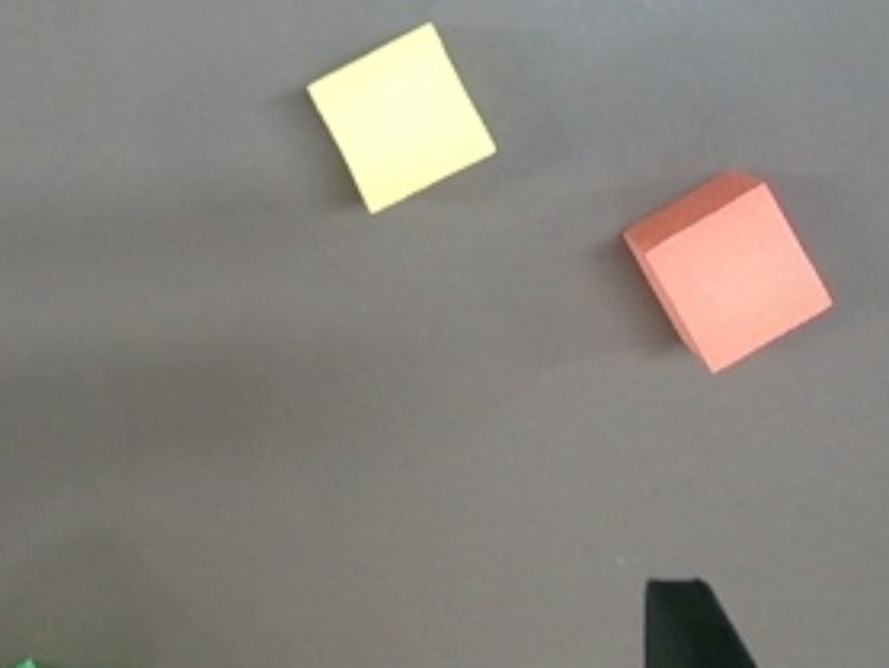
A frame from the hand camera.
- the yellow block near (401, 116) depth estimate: 20.7 inches
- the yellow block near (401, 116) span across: 2.2 inches
